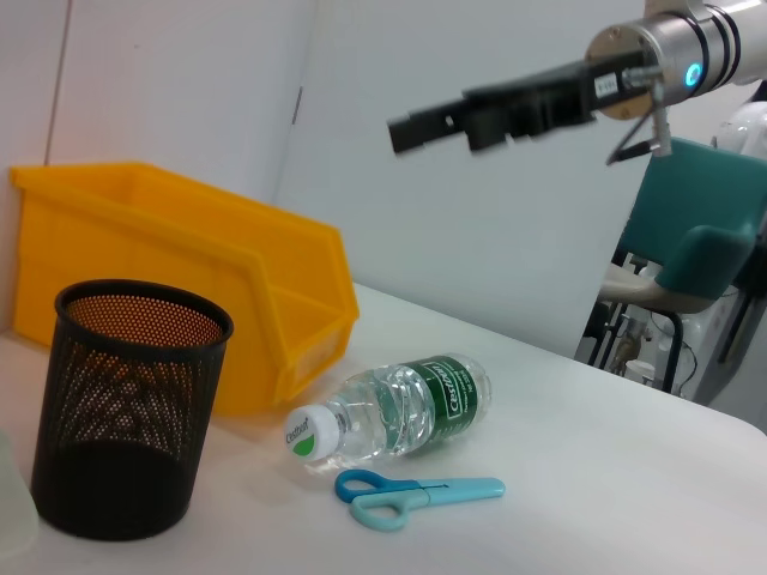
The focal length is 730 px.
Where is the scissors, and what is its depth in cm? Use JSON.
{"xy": [400, 496], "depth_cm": 44.3}
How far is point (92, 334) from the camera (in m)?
0.316
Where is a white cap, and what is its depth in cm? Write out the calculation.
Pixel: (313, 436)
Edge pixels: (305, 406), (318, 459)
Apparent span = √((318 - 305)² + (459 - 406)²) = 55 px
Real span ≈ 3.2 cm
Distance from the camera = focal length · real span / apparent span = 730 · 3.2 / 55 = 42.5 cm
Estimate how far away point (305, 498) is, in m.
0.426
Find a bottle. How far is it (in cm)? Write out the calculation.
Pixel: (390, 410)
Edge pixels: (378, 367), (397, 454)
Apparent span = √((397 - 378)² + (454 - 367)²) = 89 px
Real span ≈ 5.8 cm
Distance from the camera = focal length · real span / apparent span = 730 · 5.8 / 89 = 47.6 cm
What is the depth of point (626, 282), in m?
1.454
